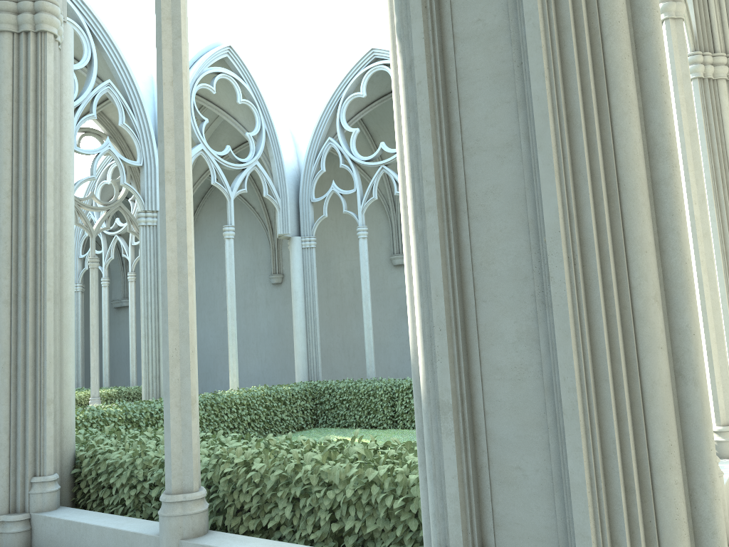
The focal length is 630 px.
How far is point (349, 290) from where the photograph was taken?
727 inches

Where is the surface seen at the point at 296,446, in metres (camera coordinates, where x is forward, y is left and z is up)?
(4.25, 0.46, -1.16)

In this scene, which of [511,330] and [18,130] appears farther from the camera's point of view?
[18,130]

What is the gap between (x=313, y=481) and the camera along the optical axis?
10.6 feet

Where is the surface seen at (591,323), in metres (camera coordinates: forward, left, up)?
(1.91, -0.68, -0.15)

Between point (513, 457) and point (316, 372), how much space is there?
11781 mm

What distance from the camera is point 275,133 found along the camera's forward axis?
533 inches

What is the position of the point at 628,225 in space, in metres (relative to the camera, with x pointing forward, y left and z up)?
(1.97, -0.82, 0.15)

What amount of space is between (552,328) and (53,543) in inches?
135

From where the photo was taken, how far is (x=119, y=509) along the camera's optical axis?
13.4ft

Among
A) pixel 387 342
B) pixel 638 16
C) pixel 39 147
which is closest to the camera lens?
pixel 638 16

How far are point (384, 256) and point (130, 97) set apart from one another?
8802mm

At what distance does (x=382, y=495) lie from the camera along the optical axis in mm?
2944

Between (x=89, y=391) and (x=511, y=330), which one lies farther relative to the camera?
(x=89, y=391)

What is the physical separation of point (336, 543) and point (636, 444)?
6.02ft

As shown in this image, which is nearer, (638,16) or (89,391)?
(638,16)

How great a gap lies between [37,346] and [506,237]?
339 centimetres

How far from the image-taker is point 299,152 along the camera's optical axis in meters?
15.0

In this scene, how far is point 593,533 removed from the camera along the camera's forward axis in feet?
5.92

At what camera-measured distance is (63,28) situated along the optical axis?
4.75 m

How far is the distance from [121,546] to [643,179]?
3184 millimetres

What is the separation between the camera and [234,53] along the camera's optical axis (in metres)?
12.8

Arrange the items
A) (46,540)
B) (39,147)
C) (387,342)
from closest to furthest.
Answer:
(46,540), (39,147), (387,342)
